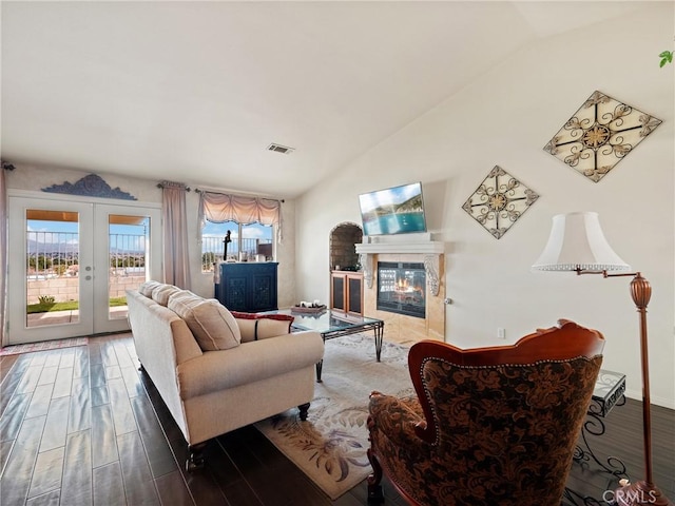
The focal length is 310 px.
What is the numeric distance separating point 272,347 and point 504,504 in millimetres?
1437

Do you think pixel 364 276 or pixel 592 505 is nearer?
pixel 592 505

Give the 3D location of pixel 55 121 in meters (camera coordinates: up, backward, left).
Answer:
(1.50, -3.55, 3.22)

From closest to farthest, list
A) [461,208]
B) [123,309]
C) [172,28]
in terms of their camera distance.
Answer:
1. [172,28]
2. [461,208]
3. [123,309]

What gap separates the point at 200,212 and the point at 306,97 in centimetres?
314

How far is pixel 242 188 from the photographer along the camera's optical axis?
614 centimetres

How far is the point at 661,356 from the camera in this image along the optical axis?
2.65m

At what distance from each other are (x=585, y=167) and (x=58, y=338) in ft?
23.1

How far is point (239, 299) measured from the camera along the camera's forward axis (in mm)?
5930

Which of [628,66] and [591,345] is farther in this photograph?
[628,66]

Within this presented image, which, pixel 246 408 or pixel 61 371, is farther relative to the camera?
pixel 61 371

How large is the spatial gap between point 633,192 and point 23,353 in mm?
6948

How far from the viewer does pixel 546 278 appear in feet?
10.8

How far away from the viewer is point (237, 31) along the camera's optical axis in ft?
9.04

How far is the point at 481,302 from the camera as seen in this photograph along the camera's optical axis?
12.5ft

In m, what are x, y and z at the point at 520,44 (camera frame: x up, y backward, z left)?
(2.28, -3.40, -2.00)

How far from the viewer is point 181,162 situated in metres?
4.87

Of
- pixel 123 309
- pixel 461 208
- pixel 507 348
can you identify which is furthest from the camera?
pixel 123 309

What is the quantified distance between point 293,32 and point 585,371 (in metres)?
3.26

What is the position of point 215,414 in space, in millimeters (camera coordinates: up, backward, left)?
(-983, -1887, 739)

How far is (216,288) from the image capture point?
5871 mm

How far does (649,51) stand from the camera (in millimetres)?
2703

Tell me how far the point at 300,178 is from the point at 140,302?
3.97 meters
